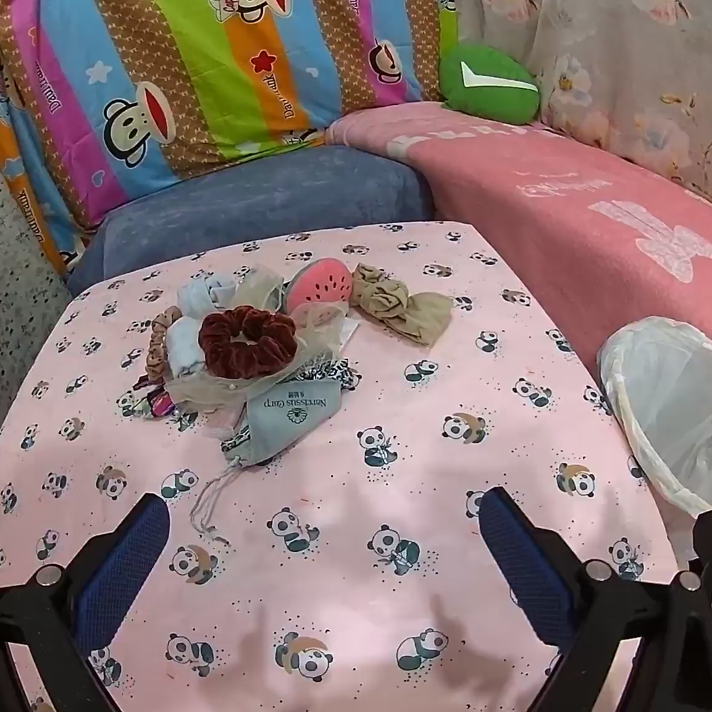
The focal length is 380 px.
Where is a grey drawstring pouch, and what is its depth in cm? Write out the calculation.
Pixel: (287, 410)
Edges: (224, 453), (334, 378)
Apparent size = sqrt((334 - 224)**2 + (453 - 378)**2) = 133 px
Physical size ~ 10.7 cm
Depth = focal length * physical size / apparent size = 380 * 10.7 / 133 = 30.6 cm
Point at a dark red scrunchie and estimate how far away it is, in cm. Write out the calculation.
Pixel: (232, 357)
Edges: (204, 350), (295, 332)
Apparent size = sqrt((295 - 204)**2 + (350 - 332)**2) = 93 px
Physical size ~ 7.6 cm
Depth = focal length * physical size / apparent size = 380 * 7.6 / 93 = 31.1 cm
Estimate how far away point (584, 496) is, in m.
0.226
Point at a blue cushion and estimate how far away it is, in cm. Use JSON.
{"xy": [314, 188], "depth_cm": 73.1}
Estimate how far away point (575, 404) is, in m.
0.281
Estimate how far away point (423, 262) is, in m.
0.452
